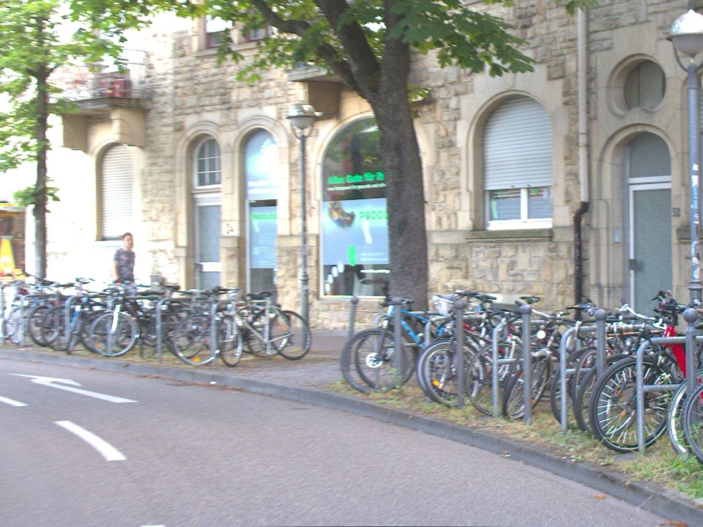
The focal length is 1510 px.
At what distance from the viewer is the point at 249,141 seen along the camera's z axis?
2848 centimetres

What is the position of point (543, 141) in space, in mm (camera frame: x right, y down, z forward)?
(2857, -1806, 22344)

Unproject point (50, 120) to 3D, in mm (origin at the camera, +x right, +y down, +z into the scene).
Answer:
(-5464, -2585, 27413)

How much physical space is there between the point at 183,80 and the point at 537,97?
32.1ft

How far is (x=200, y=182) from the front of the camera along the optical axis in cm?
2973

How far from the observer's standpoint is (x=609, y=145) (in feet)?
68.2

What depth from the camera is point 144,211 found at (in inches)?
1222

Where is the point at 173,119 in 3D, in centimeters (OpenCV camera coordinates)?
(-355, -285, 3008)

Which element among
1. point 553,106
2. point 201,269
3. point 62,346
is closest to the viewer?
point 553,106

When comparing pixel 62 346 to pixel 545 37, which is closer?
pixel 545 37

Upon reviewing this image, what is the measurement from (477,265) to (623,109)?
156 inches

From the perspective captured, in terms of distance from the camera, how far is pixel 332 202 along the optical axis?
87.8 feet

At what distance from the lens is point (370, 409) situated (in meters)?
15.3

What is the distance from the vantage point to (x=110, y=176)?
1245 inches

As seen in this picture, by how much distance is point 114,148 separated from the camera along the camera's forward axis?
31453mm

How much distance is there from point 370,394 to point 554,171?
290 inches

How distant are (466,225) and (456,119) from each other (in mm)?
1718

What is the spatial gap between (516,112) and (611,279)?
11.4 feet

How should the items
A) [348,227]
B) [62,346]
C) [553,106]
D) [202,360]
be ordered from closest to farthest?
[202,360] < [553,106] < [62,346] < [348,227]

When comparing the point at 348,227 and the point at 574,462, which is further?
the point at 348,227

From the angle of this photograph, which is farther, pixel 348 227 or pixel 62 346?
pixel 348 227

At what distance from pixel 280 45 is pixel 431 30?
5256 mm

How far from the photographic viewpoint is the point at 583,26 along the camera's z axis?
21177mm
